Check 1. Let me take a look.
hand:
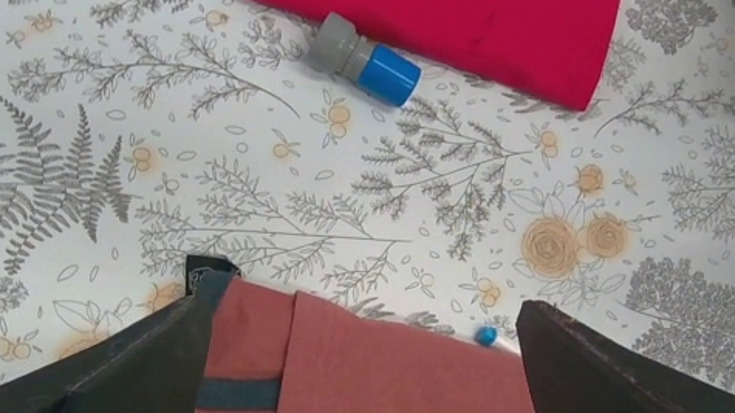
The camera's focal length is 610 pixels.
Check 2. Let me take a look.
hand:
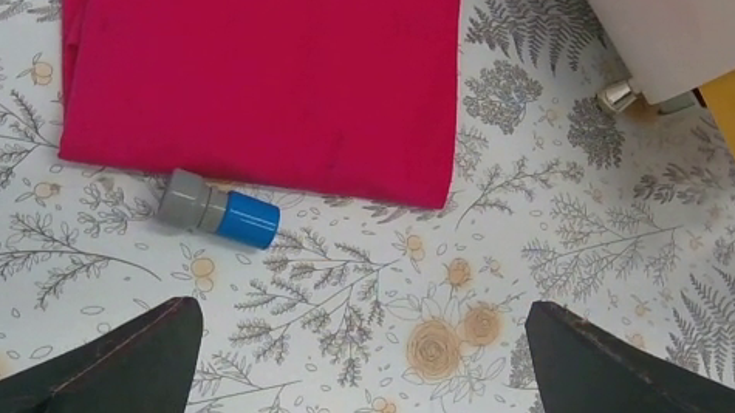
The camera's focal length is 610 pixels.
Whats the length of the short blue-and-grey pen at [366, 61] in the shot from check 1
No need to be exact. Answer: 6 centimetres
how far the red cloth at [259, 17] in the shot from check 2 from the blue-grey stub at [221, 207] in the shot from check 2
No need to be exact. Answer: 13 centimetres
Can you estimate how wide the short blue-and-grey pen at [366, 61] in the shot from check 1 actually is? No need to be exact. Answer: 3 centimetres
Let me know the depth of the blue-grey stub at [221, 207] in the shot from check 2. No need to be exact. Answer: 34 centimetres
